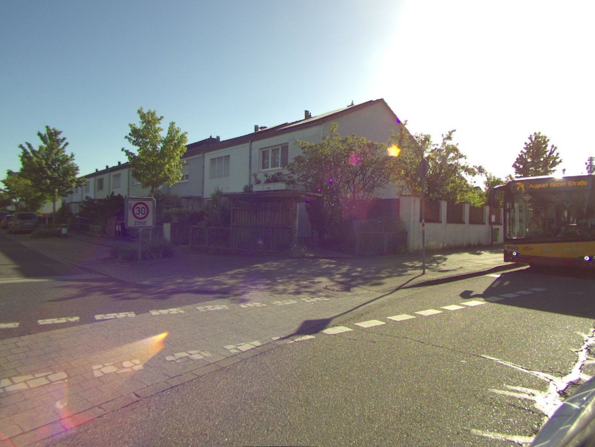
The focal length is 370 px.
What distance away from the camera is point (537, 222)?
44.6 feet

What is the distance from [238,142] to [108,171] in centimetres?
2267

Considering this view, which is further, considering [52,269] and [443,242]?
[443,242]

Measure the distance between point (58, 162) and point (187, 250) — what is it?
1672 cm

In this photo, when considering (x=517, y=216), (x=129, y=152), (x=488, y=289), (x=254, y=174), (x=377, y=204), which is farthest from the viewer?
(x=254, y=174)

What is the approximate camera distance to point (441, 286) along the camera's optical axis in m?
9.05

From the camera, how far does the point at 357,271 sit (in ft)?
33.8

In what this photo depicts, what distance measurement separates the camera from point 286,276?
9.27m

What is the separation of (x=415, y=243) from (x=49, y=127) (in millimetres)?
25763

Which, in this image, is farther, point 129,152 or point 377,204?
point 377,204

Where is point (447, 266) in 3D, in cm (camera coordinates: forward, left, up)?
(1172, -465, -129)

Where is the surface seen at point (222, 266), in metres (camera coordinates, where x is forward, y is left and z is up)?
(10.56, 2.17, -1.20)

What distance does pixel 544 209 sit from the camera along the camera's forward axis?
13.6m

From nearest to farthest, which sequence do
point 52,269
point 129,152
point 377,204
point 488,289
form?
point 488,289 → point 52,269 → point 129,152 → point 377,204

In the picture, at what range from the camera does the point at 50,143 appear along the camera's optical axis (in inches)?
945

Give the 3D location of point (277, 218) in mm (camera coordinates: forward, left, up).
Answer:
(13623, 758, 196)

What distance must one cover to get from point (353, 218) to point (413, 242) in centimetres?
260

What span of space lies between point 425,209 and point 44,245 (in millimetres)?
19442

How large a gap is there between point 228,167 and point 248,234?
12285 millimetres

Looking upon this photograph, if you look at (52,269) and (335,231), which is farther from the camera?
(335,231)

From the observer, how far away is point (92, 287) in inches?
286

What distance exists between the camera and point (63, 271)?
10220 millimetres

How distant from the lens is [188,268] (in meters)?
10.4
